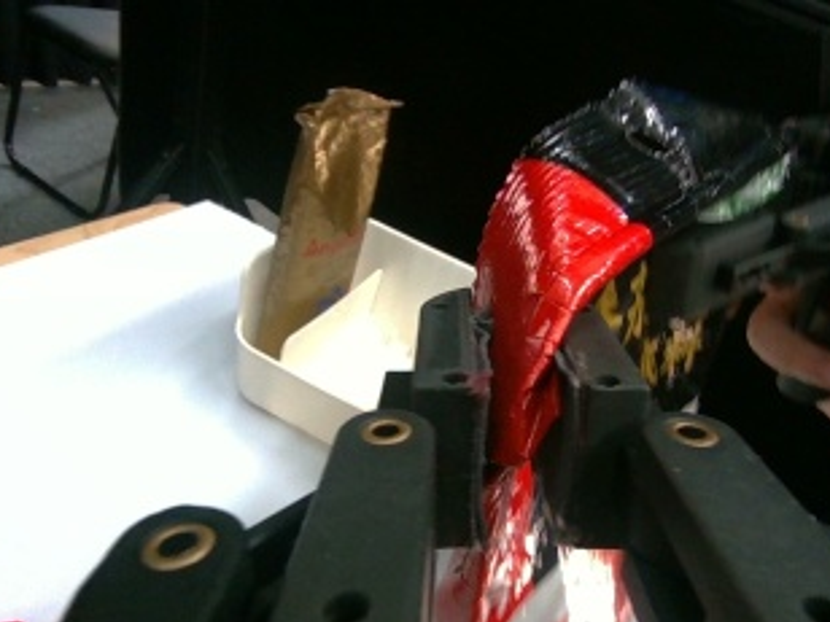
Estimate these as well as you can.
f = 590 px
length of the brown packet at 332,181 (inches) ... 6.2
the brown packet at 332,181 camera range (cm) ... 34.3
